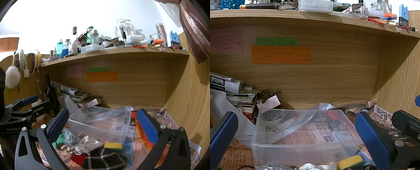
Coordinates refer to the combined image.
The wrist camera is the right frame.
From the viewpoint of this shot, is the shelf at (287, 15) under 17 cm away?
no
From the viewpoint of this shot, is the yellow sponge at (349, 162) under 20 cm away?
no
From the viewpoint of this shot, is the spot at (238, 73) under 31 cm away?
no
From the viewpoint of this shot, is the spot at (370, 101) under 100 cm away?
yes
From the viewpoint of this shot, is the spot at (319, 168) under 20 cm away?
no
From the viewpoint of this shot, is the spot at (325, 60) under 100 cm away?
yes
